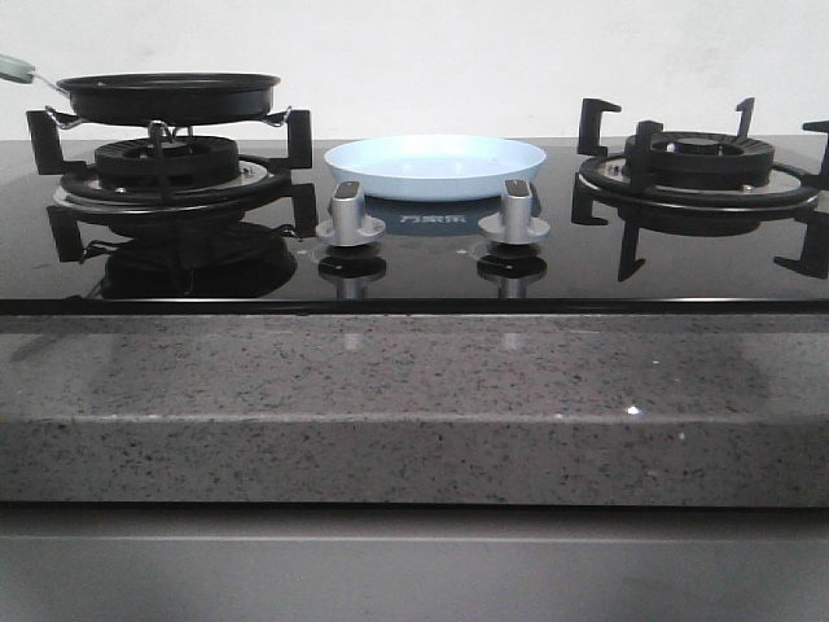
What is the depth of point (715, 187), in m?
0.47
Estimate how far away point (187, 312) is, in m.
0.31
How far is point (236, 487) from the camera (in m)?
0.25
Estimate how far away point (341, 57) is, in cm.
75.6
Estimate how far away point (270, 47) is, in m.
0.75
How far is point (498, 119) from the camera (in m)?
0.78
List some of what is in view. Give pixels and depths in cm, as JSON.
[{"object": "black glass gas cooktop", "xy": [431, 258], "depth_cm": 84.8}]
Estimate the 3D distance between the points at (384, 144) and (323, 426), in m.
0.42
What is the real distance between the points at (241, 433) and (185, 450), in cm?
2.3
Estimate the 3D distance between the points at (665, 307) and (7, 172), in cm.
83.7
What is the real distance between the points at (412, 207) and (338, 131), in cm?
36.2
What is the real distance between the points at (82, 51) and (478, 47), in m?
0.47
